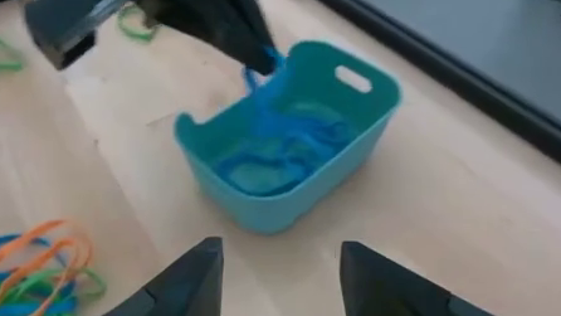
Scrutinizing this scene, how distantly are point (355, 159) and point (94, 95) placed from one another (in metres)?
0.25

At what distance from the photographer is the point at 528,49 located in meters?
1.91

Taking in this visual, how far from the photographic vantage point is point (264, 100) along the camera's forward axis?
34.1cm

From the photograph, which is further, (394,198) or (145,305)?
(394,198)

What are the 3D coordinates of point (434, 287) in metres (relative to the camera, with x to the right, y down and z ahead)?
(0.029, 0.025, 0.079)

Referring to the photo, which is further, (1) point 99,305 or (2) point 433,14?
(2) point 433,14

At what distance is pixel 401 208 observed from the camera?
30.7cm

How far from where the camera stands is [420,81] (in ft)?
1.33

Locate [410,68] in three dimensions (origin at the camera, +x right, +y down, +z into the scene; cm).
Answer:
(12.6, -8.7, 41.7)

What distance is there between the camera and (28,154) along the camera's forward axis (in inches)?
13.04

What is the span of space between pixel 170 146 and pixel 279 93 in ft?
0.34

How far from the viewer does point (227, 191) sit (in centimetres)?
24.9

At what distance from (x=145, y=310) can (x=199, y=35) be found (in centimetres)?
20.9

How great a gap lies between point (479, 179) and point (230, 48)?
0.716ft

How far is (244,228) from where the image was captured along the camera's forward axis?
288mm

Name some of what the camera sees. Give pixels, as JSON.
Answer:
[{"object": "blue rubber band", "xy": [264, 110]}]

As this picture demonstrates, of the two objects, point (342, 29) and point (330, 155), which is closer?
point (330, 155)

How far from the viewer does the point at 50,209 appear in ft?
0.97
